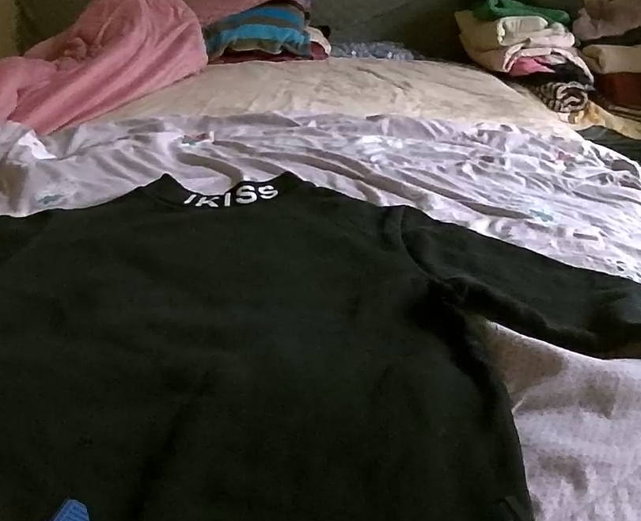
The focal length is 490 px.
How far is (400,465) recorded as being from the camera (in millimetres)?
224

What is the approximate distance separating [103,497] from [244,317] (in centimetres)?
15.4

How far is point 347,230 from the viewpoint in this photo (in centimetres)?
43.2

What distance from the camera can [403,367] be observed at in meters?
0.284

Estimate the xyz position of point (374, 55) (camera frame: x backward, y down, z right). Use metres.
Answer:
(-1.859, -0.849, 0.226)

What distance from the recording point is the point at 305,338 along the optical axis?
0.306 m

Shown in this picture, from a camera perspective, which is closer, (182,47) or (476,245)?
(476,245)

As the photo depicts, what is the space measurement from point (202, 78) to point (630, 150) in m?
1.504

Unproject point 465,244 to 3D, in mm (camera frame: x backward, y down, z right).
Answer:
(-430, -18, 131)

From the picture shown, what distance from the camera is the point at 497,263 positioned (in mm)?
407

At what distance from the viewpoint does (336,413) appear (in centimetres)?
25.1

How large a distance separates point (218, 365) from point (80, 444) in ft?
0.311

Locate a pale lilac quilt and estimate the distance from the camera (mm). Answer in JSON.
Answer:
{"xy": [608, 228], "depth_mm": 518}

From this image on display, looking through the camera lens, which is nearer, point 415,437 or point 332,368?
point 415,437

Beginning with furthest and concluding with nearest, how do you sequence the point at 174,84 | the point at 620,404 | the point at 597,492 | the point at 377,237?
the point at 174,84
the point at 377,237
the point at 620,404
the point at 597,492

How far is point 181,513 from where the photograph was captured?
7.83 inches

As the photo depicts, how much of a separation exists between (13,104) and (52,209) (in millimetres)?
622

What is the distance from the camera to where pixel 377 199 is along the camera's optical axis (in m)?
0.523
